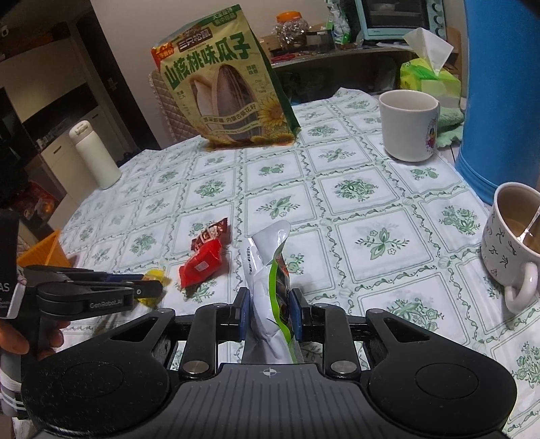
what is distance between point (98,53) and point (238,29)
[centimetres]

They're about 320 centimetres apart.

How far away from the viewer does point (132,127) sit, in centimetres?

It's 268 centimetres away.

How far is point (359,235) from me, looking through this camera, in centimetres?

The depth is 25 centimetres.

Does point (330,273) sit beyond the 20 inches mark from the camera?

No

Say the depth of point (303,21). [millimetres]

Roughly 812 millimetres from the viewpoint.

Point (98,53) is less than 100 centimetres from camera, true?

No

